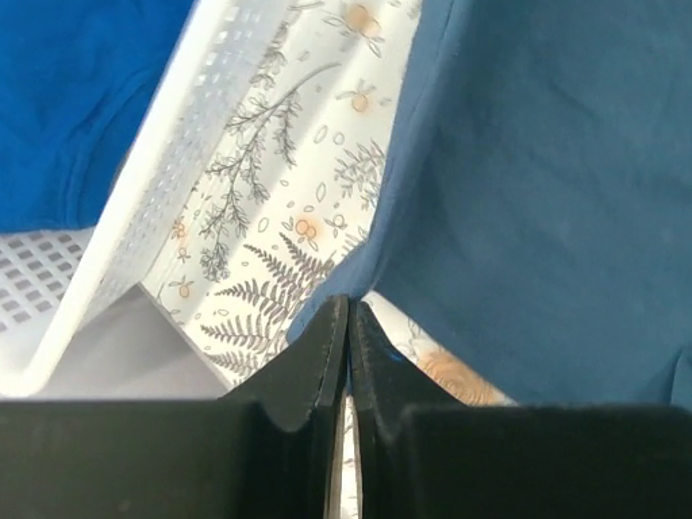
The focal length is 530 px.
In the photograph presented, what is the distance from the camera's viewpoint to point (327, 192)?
11.71 inches

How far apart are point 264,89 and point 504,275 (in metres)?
0.17

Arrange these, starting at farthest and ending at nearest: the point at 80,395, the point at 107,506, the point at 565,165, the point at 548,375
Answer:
the point at 80,395
the point at 548,375
the point at 565,165
the point at 107,506

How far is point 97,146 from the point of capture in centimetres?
31.5

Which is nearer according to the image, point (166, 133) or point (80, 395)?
point (166, 133)

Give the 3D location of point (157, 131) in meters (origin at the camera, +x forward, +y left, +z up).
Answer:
(0.206, 0.073, 0.050)

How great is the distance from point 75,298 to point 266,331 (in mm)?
121

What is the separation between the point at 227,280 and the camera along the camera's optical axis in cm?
34.2

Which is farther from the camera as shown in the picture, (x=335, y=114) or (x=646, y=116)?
(x=335, y=114)

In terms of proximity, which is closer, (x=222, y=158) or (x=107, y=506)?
(x=107, y=506)

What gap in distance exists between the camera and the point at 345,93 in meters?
0.28

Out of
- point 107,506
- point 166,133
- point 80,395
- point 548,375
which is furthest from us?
point 80,395

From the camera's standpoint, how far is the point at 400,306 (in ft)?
0.95

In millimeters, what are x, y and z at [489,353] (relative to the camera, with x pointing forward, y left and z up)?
(271, -74, -48)

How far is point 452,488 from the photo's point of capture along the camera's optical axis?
3.1 cm

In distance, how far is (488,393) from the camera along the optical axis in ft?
0.93

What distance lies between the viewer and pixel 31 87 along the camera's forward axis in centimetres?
29.7

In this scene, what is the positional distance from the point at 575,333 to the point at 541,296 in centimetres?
2.3

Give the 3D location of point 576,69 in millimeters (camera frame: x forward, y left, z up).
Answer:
(225, -100, 82)

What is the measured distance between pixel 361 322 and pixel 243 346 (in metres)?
0.24

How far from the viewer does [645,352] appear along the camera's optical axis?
0.786ft

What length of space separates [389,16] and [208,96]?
9.8 centimetres

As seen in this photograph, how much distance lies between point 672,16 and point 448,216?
0.412 ft
